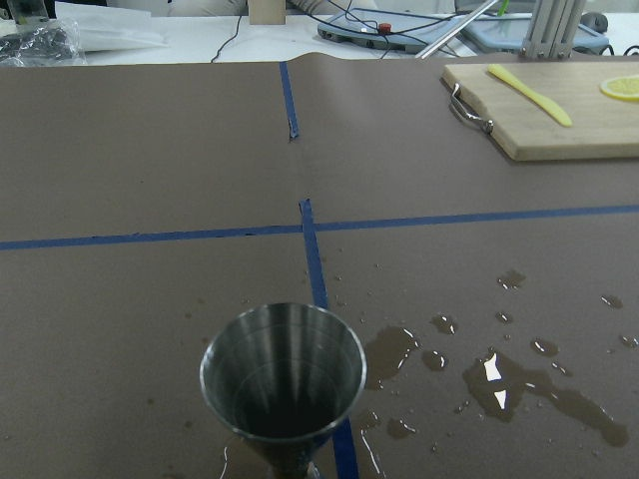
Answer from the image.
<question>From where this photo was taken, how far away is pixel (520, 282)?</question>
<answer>326 mm</answer>
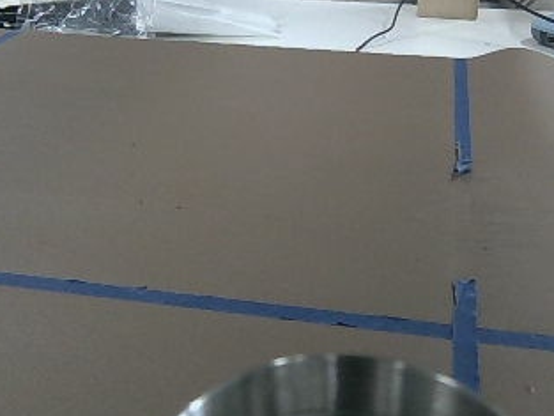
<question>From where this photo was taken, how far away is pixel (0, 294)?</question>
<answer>353 mm</answer>
